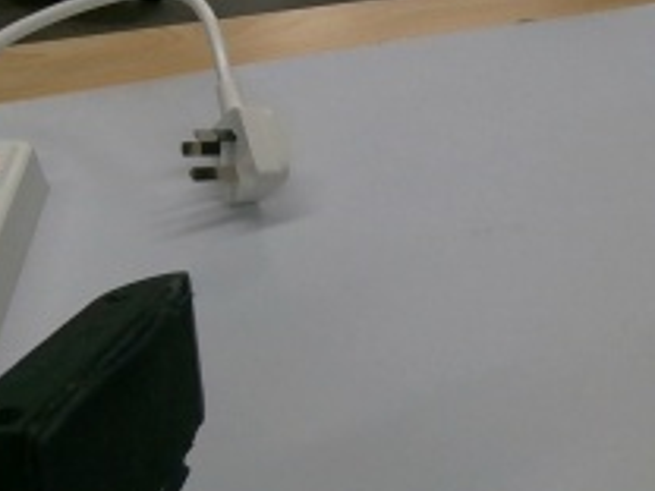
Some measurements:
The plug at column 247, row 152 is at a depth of 0.295 m.
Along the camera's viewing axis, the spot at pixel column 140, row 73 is 0.436 m out.
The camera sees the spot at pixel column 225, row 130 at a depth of 0.299 m.
